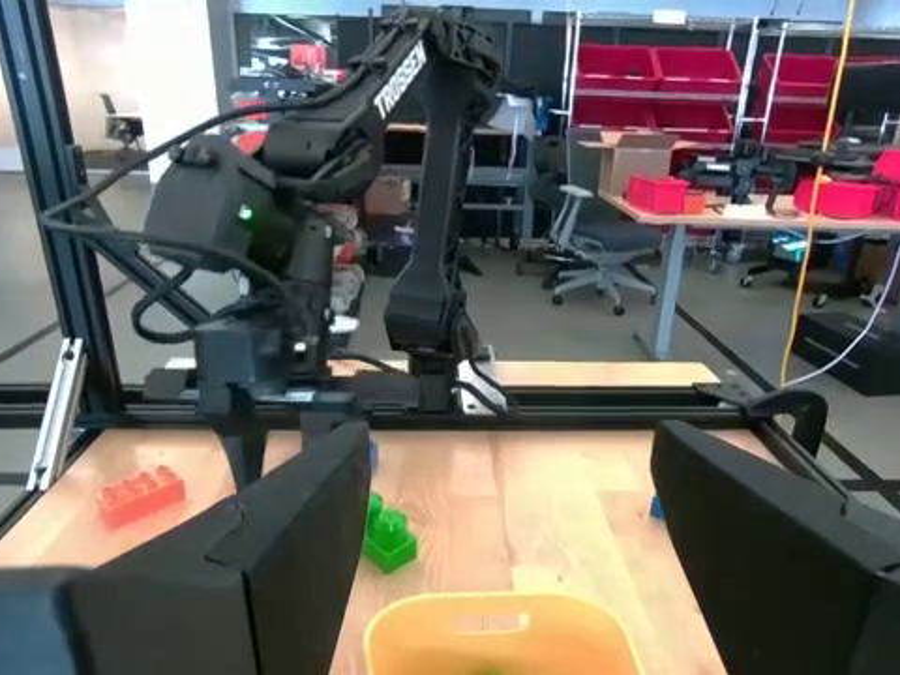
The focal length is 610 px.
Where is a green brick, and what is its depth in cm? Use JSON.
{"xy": [389, 535], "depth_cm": 46.5}
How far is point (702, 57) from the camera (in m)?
3.76
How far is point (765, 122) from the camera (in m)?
3.88
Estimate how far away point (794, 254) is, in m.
4.04
